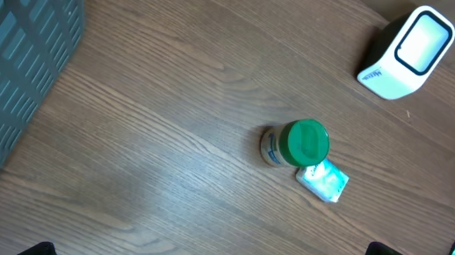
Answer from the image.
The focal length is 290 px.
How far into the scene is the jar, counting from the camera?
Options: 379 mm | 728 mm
379 mm

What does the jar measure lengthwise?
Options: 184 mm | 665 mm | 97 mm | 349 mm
97 mm

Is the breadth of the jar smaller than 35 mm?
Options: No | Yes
No

